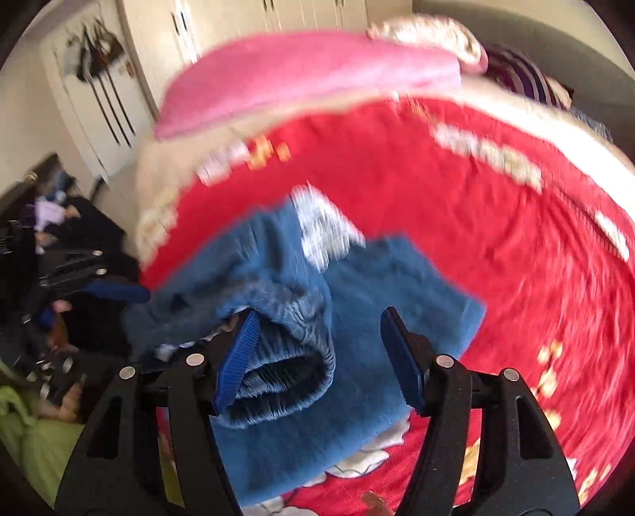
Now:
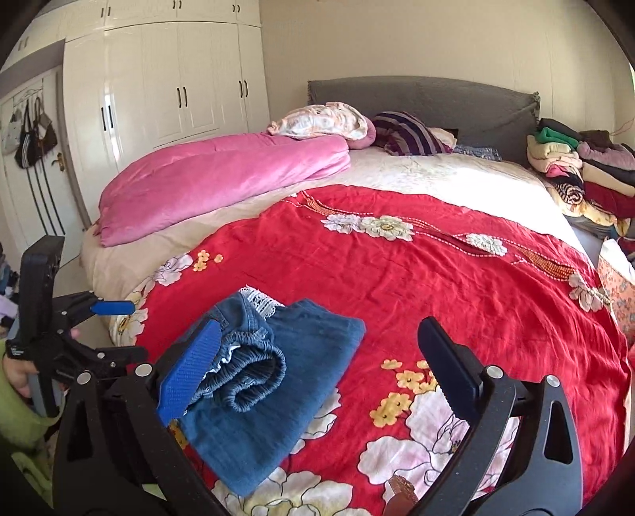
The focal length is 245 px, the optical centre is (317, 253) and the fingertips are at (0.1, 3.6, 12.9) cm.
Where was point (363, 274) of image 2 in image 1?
[485, 216]
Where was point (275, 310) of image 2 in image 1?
[348, 249]
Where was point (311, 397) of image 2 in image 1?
[364, 422]
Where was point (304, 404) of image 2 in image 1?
[348, 429]
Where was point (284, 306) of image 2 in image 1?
[364, 244]
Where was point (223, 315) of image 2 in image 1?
[254, 239]
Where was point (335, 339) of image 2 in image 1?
[438, 332]
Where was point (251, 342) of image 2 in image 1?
[281, 319]
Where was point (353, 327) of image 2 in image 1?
[471, 316]
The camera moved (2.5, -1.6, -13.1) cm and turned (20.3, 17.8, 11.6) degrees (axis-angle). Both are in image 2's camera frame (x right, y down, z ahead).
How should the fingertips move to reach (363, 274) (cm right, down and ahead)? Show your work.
Same point in image 1: (485, 216)
Lens distortion: too large to triangulate
Depth by eye ~ 38.8 cm
Right of the camera ~ 7.5 cm
Down from the camera ~ 3.3 cm
From the fingertips = (right, down, depth) - fingertips = (7.5, 3.3, 38.8) - (0.1, 3.6, 12.9) = (7.4, -0.3, 25.9) cm
Between the fingers? no
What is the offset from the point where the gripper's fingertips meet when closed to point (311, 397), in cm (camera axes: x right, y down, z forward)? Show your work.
Same point in image 1: (364, 422)
Lens distortion: large, but it has little effect on this depth
Without the rotation = (364, 422) rotated by (-20.3, -17.8, -11.6) degrees = (346, 575)
Parallax in y = 575 - 397 = 178 px
Pixels from centre = 575 - 253 = 322 px
Depth = (focal length * move down - pixels from centre * move ahead) / parallax = (245 * (-1.6) - 322 * (-13.1)) / 178 = (-392 - (-4218.2)) / 178 = 3826.2 / 178 = 21.5 cm
Right of the camera ~ -0.6 cm
Down from the camera ~ 14.4 cm
From the fingertips = (right, down, depth) - fingertips = (-0.6, 14.4, 21.5) - (0.1, 3.6, 12.9) = (-0.7, 10.8, 8.6) cm
Between the fingers? no
